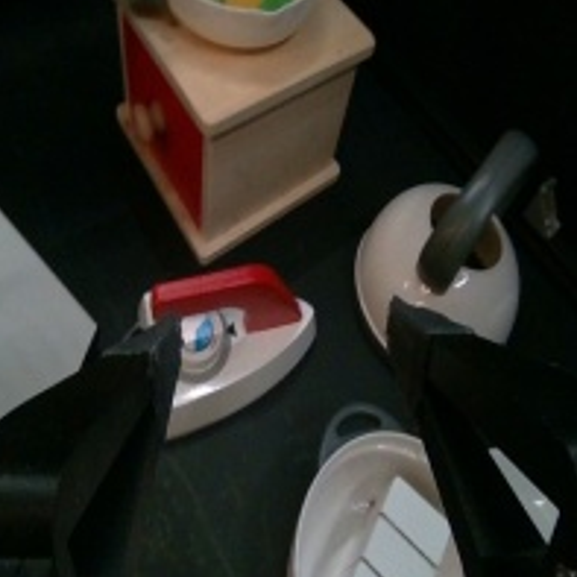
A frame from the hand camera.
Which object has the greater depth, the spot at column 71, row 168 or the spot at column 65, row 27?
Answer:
Looks like the spot at column 65, row 27.
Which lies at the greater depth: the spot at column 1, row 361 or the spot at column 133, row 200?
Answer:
The spot at column 133, row 200 is deeper.
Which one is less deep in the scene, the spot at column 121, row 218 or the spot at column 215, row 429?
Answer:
The spot at column 215, row 429 is nearer.
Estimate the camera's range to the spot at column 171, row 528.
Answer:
Roughly 10.7 in from the viewpoint.
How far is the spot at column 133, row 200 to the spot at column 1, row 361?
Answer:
They're about 6.4 in apart.
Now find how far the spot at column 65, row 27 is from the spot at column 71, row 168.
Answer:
Straight line: 6.6 in.
